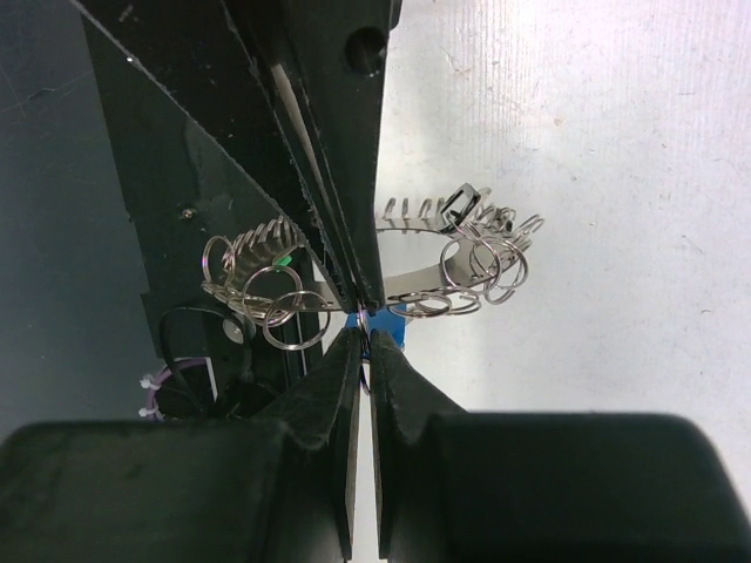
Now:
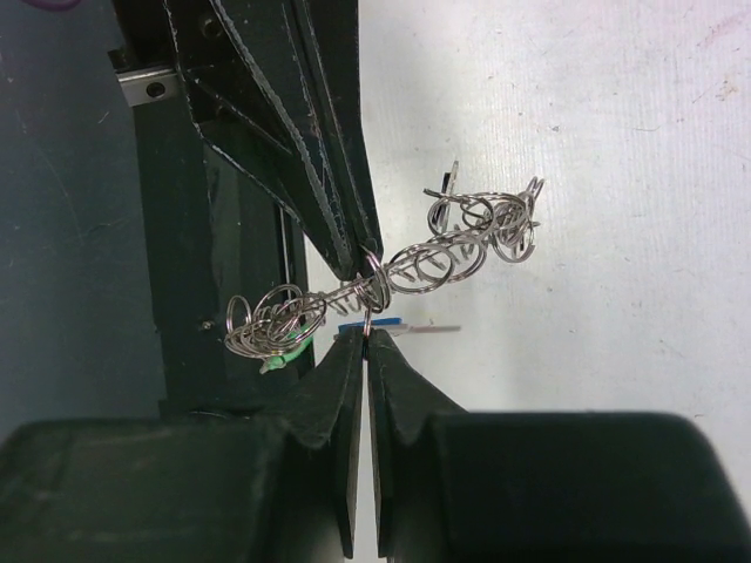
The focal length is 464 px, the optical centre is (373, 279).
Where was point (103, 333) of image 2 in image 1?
[68, 222]
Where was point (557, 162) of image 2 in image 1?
[604, 26]
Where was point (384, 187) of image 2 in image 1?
[393, 50]
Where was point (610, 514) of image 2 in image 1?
on the gripper
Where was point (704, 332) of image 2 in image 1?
[730, 231]
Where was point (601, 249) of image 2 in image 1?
[638, 136]
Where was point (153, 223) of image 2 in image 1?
[110, 90]
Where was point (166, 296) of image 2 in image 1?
[136, 179]
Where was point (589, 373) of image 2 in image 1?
[604, 271]
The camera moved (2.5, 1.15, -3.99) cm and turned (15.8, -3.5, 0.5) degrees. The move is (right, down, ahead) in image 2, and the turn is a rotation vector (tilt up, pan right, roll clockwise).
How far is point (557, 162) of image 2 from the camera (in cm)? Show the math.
Same point in image 1: (604, 26)
Lens distortion: small
Without the rotation = (604, 26) rotated by (-15.8, 3.5, -0.5) degrees = (613, 167)
Shift in x = 613 - 557 = 56 px
Pixels from centre = 613 - 373 = 240 px
Depth = (focal length * move right - pixels from centre * move ahead) / shift = (464 * 2.5 - 240 * (-3.99)) / 56 = (1160 - (-957.6)) / 56 = 2117.6 / 56 = 37.8 cm
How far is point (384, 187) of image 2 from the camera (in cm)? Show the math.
Same point in image 1: (393, 50)
Lens distortion: small
Without the rotation = (393, 50) rotated by (-15.8, 3.5, -0.5) degrees = (417, 192)
Shift in x = 417 - 384 = 33 px
Pixels from centre = 417 - 373 = 44 px
Depth = (focal length * move right - pixels from centre * move ahead) / shift = (464 * 2.5 - 44 * (-3.99)) / 33 = (1160 - (-175.56)) / 33 = 1335.56 / 33 = 40.5 cm
